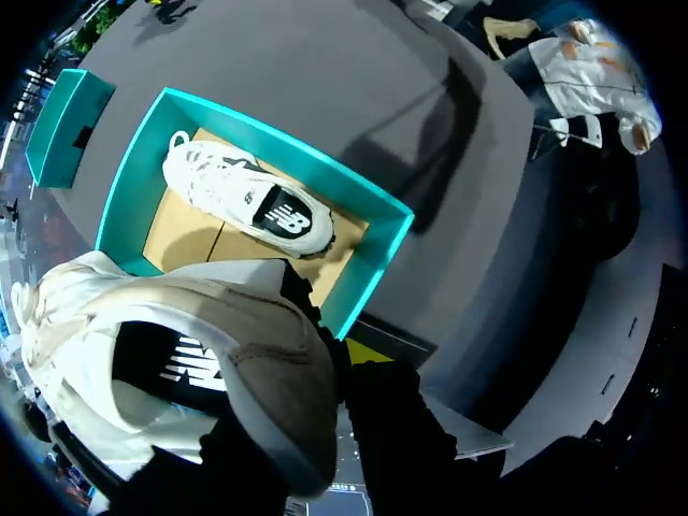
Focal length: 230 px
<question>Tell me if the point at <360, 89> is nearer to the camera than 20 cm.
A: No
B: Yes</question>
<answer>A</answer>
<question>What's the camera depth reading for the point at <274, 247>?
A: 22.5 cm
B: 35.6 cm</question>
<answer>B</answer>
<question>Please compute the straight-line distance between the point at <258, 217> and the point at <368, 247>.
A: 26.2 cm
B: 15.7 cm</question>
<answer>B</answer>
